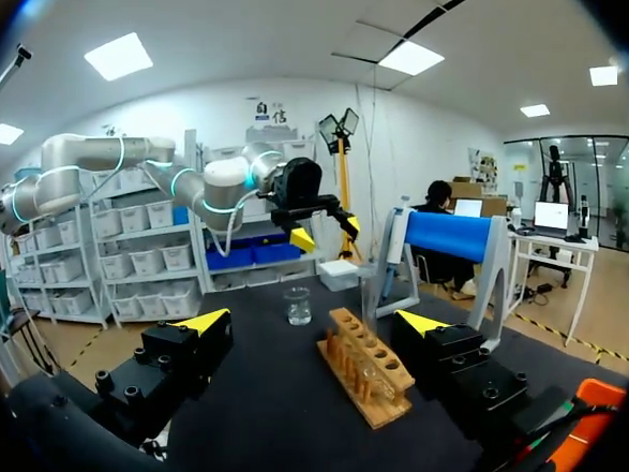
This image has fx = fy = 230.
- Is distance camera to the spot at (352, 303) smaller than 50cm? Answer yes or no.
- no
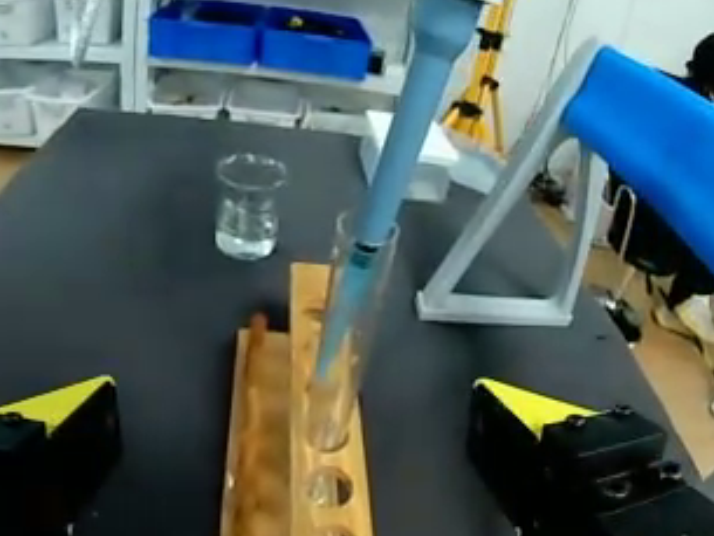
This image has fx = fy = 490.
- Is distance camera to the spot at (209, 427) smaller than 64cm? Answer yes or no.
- yes
